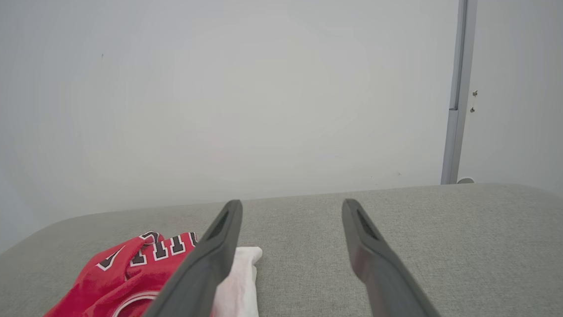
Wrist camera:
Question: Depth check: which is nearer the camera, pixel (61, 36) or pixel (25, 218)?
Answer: Pixel (61, 36).

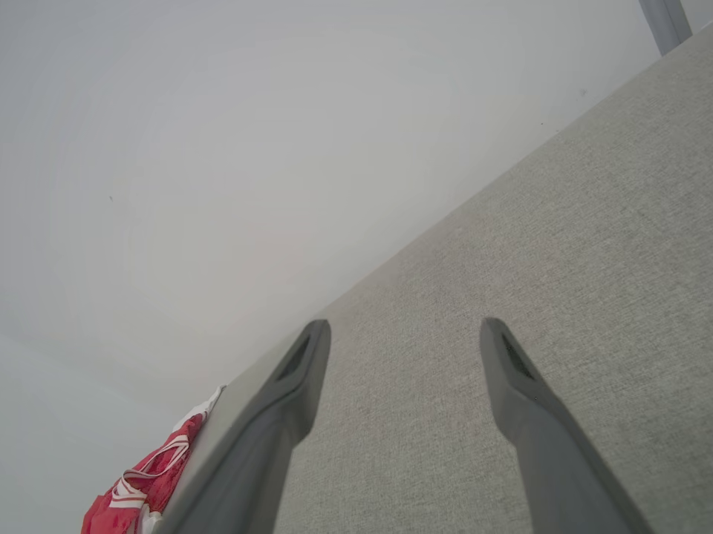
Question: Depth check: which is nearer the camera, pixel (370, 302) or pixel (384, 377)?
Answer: Pixel (384, 377).

